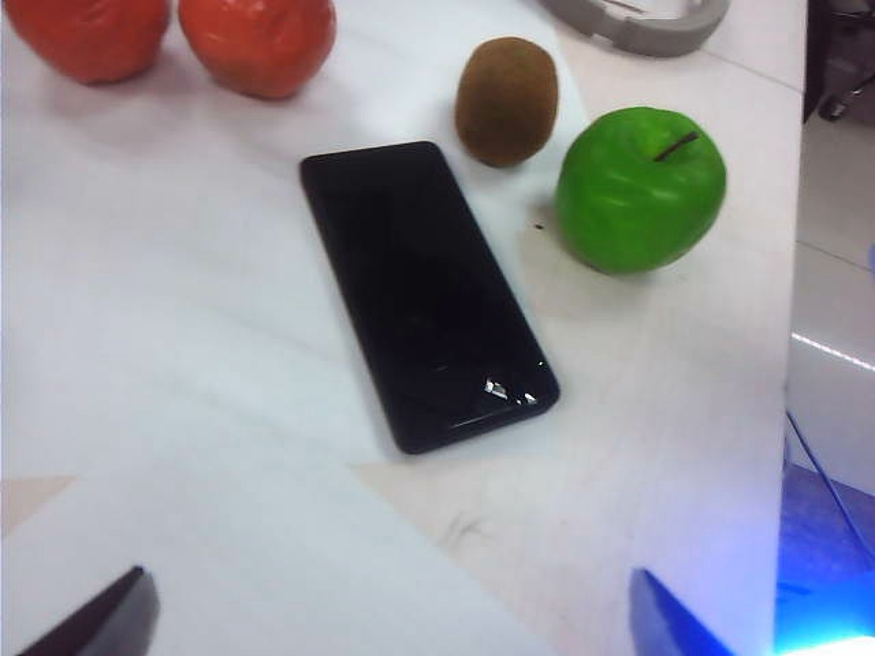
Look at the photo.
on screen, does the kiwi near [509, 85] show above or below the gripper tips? In the picture, the kiwi near [509, 85] is above the gripper tips.
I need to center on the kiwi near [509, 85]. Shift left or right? Right.
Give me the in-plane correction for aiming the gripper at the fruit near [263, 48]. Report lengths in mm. Move 85 millimetres left and 52 millimetres up to align with the fruit near [263, 48].
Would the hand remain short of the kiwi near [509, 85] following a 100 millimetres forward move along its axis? Yes
